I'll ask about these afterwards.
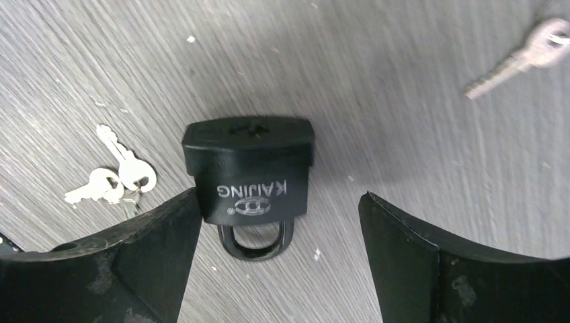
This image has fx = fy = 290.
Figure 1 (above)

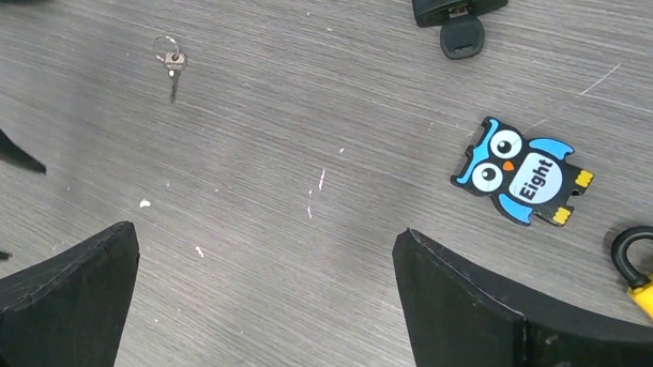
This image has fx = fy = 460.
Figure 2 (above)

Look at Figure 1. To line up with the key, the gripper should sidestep right.
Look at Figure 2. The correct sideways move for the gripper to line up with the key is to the left.
